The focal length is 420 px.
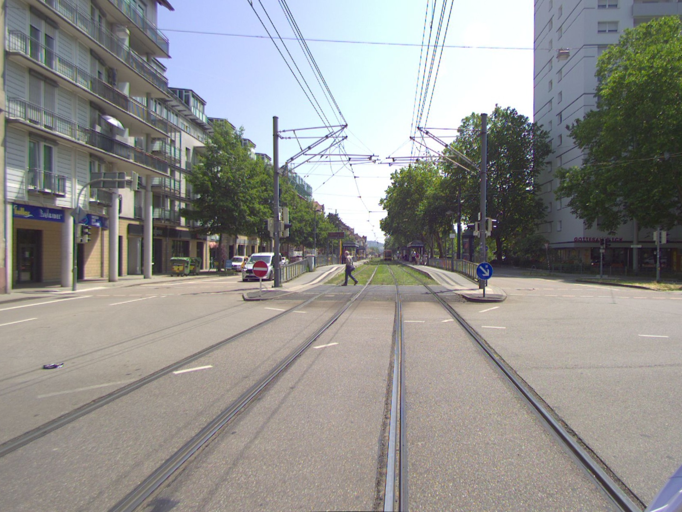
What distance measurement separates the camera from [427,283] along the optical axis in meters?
22.2

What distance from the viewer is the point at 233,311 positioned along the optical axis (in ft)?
38.1

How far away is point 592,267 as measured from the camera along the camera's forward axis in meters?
42.4

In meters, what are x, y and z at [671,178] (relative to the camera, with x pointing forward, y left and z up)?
(30.39, -24.56, 5.49)

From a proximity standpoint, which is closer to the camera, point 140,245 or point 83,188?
point 83,188

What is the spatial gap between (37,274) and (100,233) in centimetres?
569

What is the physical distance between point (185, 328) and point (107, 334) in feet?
4.63

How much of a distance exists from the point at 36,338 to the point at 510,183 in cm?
5696

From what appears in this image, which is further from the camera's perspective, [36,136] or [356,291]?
[36,136]

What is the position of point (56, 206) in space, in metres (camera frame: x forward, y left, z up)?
(23.81, 15.59, 2.62)

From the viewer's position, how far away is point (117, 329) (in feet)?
29.6

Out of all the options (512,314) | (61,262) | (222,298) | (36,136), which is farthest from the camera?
(61,262)

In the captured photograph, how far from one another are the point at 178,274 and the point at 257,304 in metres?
22.7

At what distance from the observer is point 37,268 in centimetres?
2545

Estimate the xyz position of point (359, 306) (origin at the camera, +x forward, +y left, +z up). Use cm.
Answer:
(1244, -56, -142)

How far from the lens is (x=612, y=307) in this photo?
11.9m

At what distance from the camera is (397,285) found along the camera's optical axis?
2086cm

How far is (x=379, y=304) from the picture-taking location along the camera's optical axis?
42.0 feet

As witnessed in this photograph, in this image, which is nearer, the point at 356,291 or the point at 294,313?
the point at 294,313

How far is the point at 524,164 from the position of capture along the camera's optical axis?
54.2 metres

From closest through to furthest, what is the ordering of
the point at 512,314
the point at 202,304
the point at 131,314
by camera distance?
the point at 512,314, the point at 131,314, the point at 202,304

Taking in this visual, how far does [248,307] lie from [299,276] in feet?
47.7

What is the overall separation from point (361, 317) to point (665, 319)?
7158 millimetres
